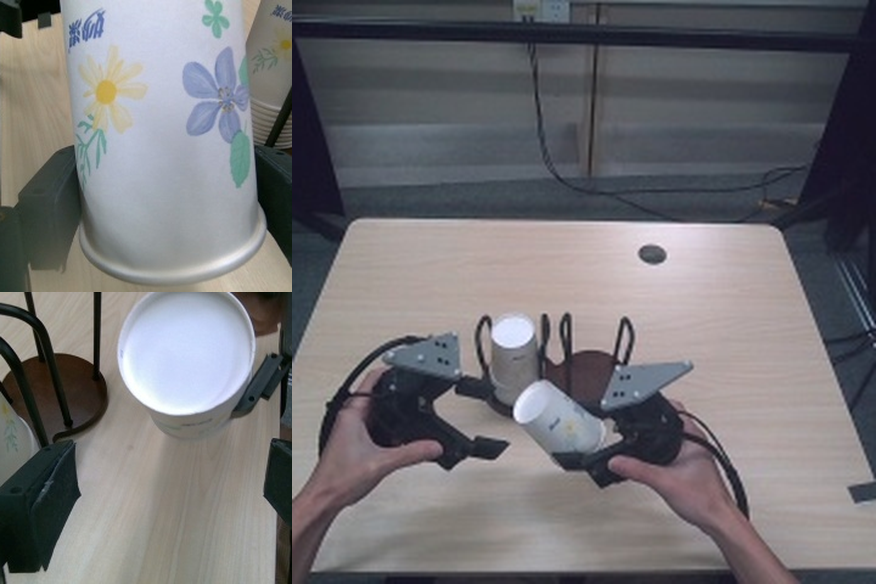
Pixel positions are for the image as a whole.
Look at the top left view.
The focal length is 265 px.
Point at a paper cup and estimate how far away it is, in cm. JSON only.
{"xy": [161, 122], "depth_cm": 5.4}
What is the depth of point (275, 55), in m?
0.158
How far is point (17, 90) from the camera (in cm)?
31.0
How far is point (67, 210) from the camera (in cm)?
6.6
